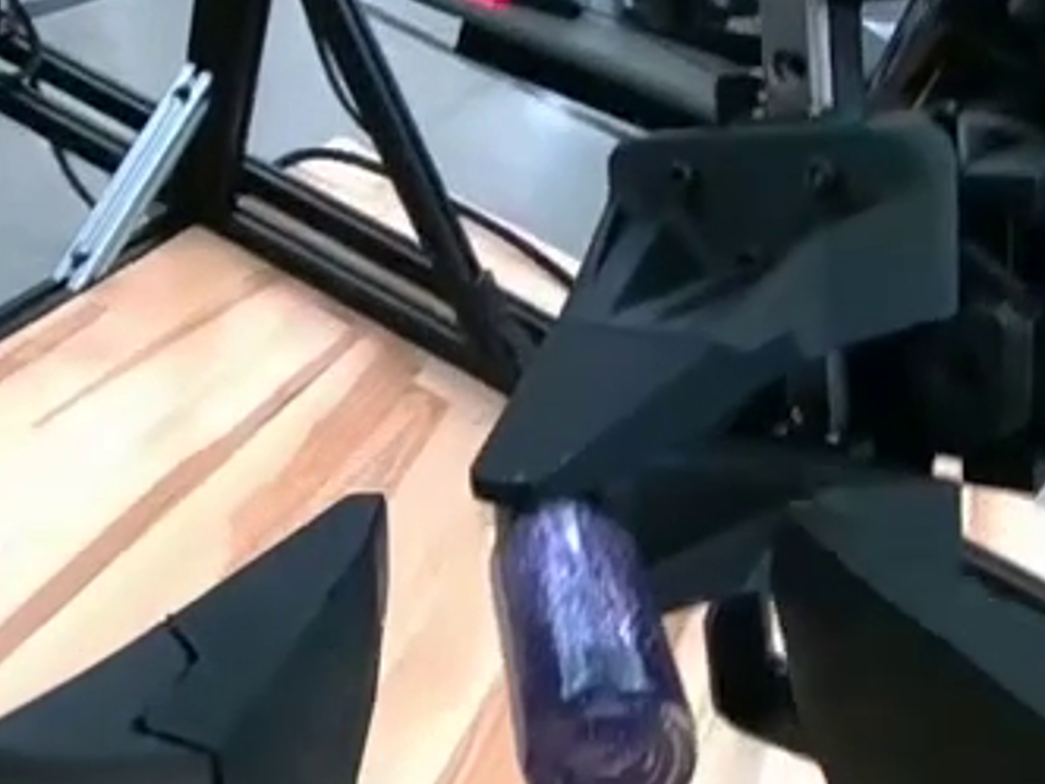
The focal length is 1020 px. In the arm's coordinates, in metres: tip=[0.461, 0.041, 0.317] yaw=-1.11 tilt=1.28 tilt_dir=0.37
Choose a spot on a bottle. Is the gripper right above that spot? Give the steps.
Bottle: at (587, 643)
Spot straight below the gripper: (573, 557)
Offset right in the image ≈ -0.001 m
Offset up in the image ≈ -0.013 m
Image right, in the arm's axes = (cos(yaw), sin(yaw)) = (cos(-1.11), sin(-1.11)) = (0.445, -0.896)
Image up, in the arm's axes = (-sin(yaw), cos(yaw)) = (0.896, 0.445)
Move = offset right × image right + offset up × image up = -0.001 × (0.445, -0.896) + (-0.013) × (0.896, 0.445) = (-0.012, -0.005) m
Goal = tip + move = (0.461, 0.041) + (-0.012, -0.005) = (0.449, 0.036) m
Length of the move = √((-0.012)² + (-0.005)²) = 0.013 m
Lined up (within 0.02 m)? 0.013 < 0.02, so yes
